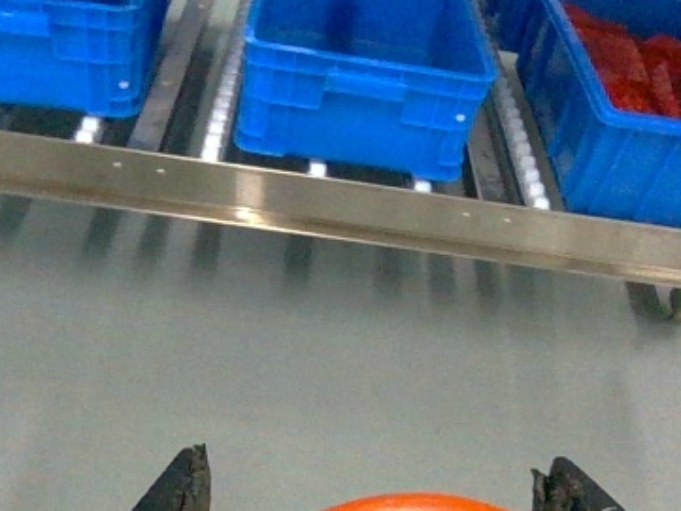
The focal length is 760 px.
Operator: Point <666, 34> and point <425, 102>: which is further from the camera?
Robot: Point <666, 34>.
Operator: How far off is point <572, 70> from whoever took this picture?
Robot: 1139mm.
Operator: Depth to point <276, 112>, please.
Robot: 1012mm.
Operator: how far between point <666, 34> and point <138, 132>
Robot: 993mm.
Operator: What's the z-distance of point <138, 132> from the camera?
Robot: 1008mm.
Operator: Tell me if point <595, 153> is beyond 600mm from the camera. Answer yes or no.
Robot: Yes.
